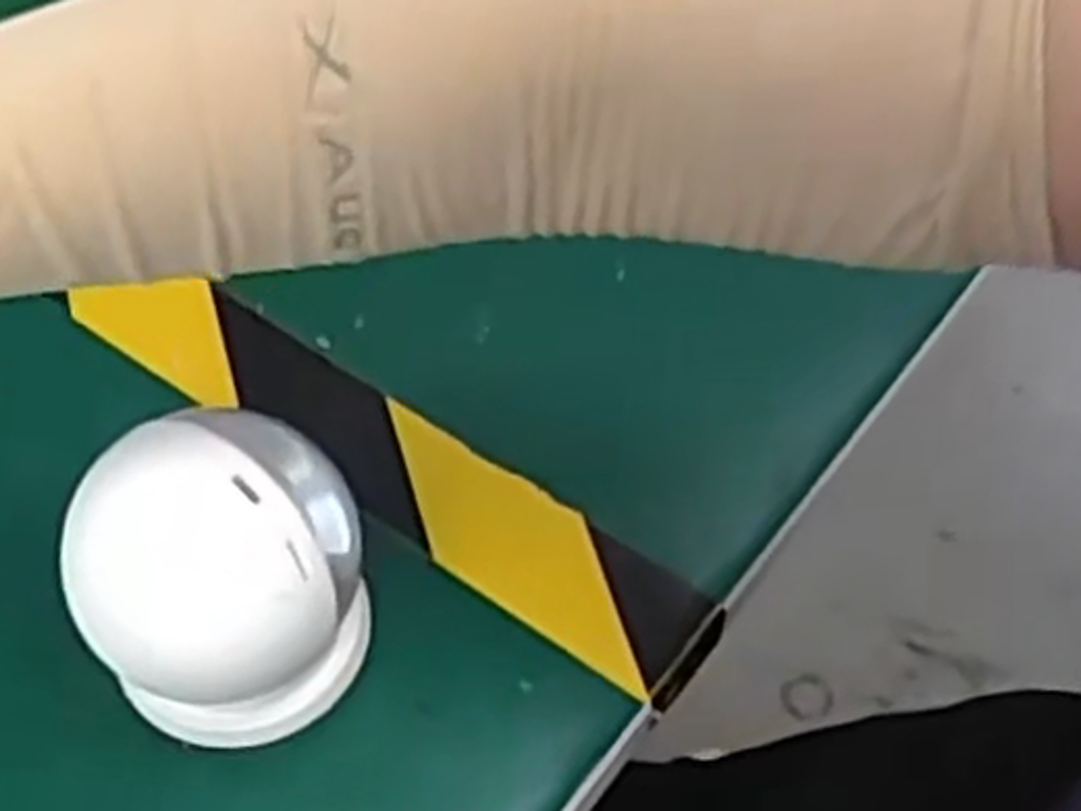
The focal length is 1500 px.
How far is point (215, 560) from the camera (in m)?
0.37
